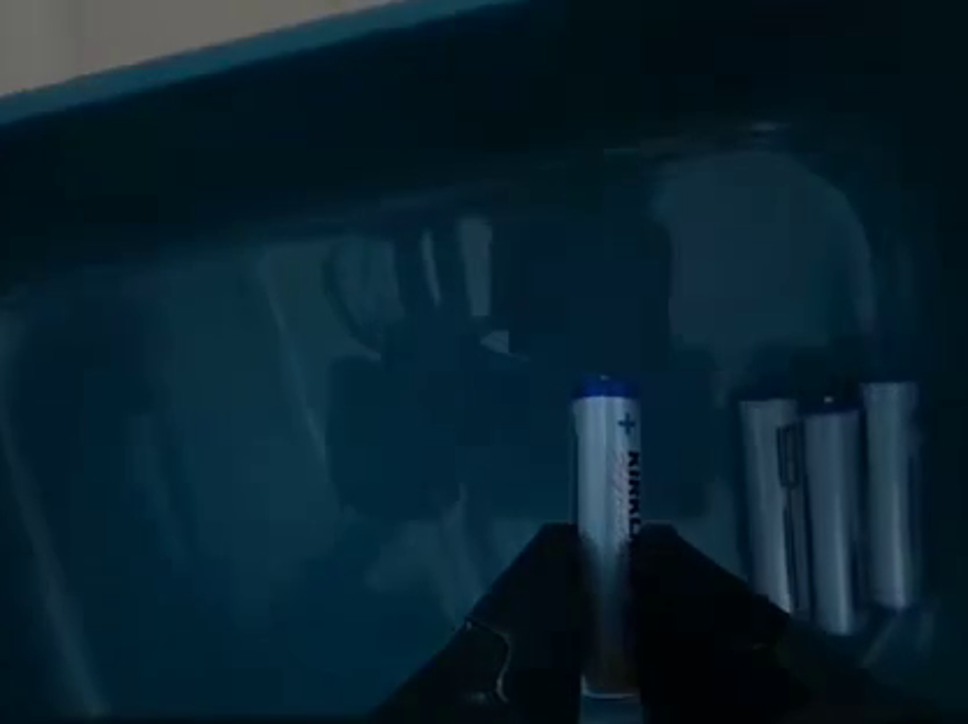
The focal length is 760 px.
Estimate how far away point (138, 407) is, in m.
0.145
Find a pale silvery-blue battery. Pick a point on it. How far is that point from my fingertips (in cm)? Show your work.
Where the fingertips would meet: pixel (608, 552), depth ≈ 10.9 cm
Pale silvery-blue battery: pixel (604, 500), depth ≈ 9.9 cm
Ahead = object depth - fingertip depth = 9.9 - 10.9 = -1.0 cm
Right of the fingertips ≈ -0.1 cm
Down from the fingertips ≈ -0.9 cm
Distance = √(ahead² + right² + down²) = √((-1.0)² + (-0.1)² + (-0.9)²) = 1.3 cm
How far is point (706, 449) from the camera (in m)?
0.139
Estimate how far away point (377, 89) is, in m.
0.095
